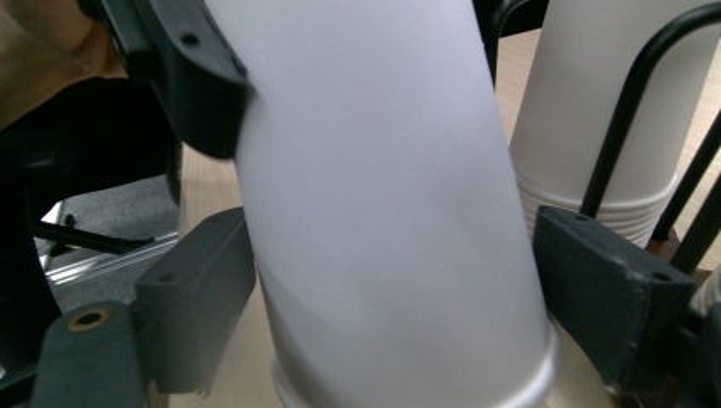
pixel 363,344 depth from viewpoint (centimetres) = 7.8
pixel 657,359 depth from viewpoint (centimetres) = 6.5
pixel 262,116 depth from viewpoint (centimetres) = 7.0
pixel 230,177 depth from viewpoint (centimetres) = 31.4
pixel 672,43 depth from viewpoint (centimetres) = 10.9
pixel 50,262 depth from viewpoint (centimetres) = 121.4
